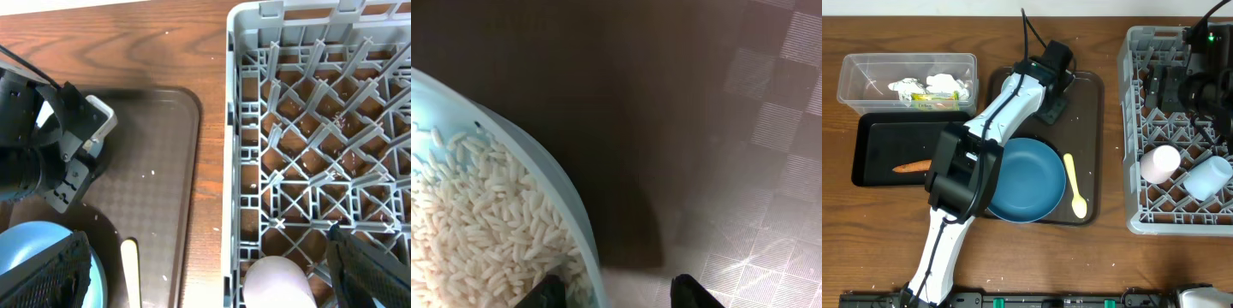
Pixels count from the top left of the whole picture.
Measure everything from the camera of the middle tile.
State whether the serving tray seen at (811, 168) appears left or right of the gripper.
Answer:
right
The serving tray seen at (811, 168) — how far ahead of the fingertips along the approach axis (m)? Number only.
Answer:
0.02
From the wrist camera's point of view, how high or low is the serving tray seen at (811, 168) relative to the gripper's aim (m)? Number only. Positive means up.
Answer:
+0.03
